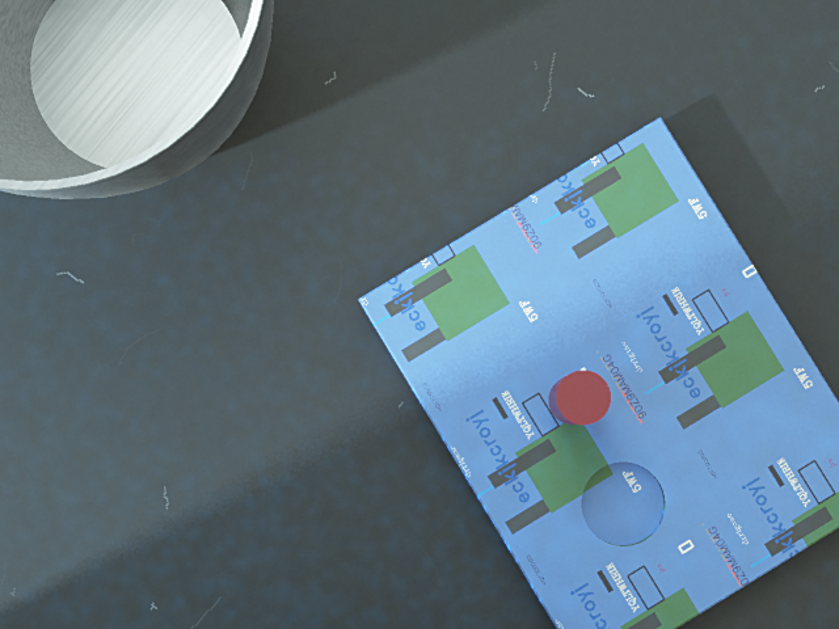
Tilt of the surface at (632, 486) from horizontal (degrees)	0 deg
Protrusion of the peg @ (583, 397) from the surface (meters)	0.042 m
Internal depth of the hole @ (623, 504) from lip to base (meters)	0.003 m
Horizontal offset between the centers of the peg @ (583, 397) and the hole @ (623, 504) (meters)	0.029 m
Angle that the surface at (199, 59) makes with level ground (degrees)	0 deg
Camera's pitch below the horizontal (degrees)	85 deg
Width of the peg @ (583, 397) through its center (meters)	0.012 m
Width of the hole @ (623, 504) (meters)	0.021 m
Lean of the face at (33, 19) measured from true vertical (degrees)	18 deg
